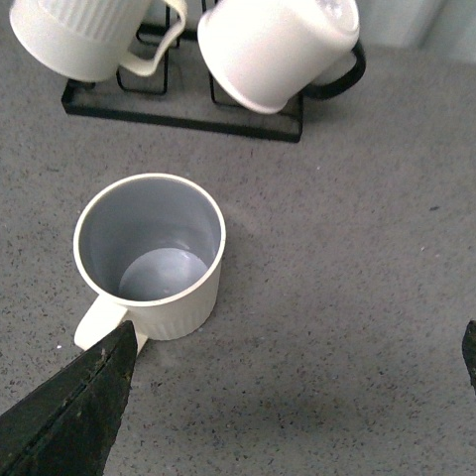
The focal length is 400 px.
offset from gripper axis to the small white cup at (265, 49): 0.005m left, 0.050m up
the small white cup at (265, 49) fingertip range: 0.227m
